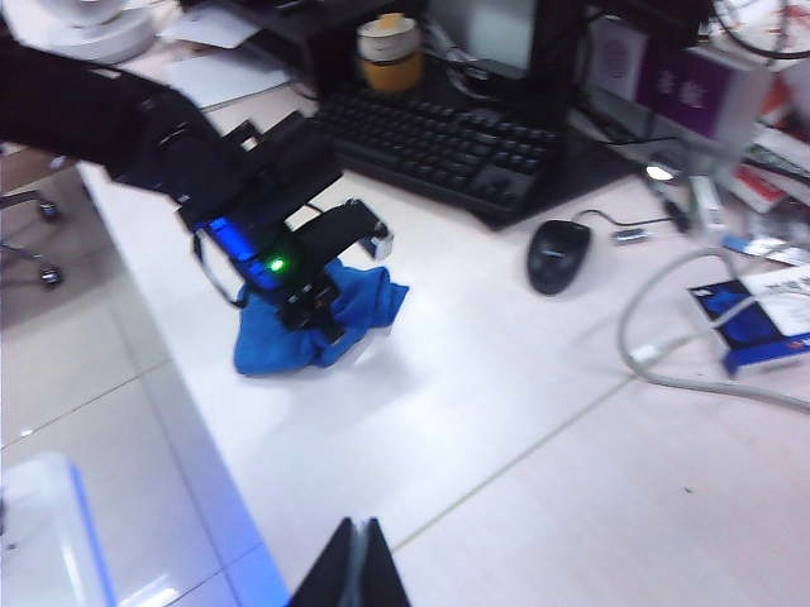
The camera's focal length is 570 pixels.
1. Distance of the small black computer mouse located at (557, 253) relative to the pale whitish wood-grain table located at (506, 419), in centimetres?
19.0
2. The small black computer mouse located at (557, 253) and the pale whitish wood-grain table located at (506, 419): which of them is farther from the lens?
small black computer mouse
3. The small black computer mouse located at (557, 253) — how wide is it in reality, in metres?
0.060
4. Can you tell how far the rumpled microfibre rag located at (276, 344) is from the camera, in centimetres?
55.4
